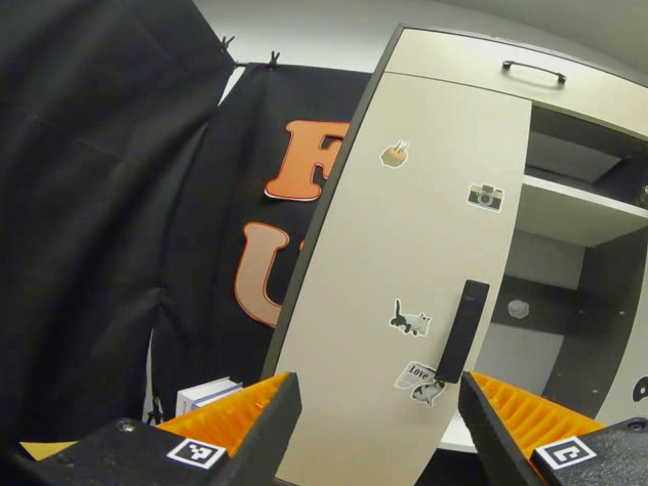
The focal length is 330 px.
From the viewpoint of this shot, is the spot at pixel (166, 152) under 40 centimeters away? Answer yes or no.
no

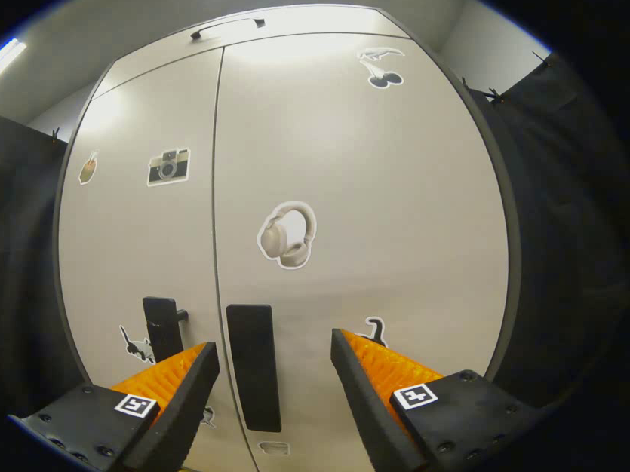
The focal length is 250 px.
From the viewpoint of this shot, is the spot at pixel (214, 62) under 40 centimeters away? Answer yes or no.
yes

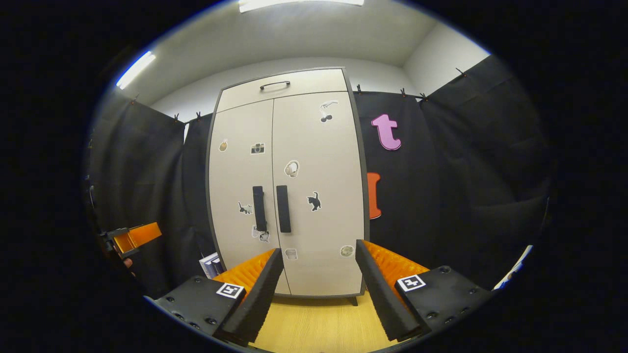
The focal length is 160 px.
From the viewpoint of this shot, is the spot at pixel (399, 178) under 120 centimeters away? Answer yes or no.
yes

